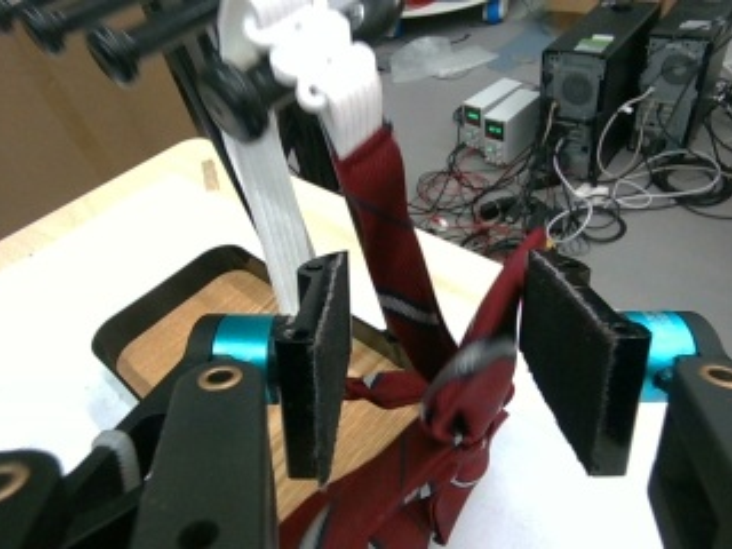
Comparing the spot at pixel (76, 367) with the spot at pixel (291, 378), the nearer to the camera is the spot at pixel (291, 378).
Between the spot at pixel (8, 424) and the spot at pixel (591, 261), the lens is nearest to the spot at pixel (8, 424).
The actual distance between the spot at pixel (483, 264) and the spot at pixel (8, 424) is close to 294 mm.
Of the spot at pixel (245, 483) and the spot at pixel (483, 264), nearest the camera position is the spot at pixel (245, 483).
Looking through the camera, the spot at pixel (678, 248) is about 1176 mm away.
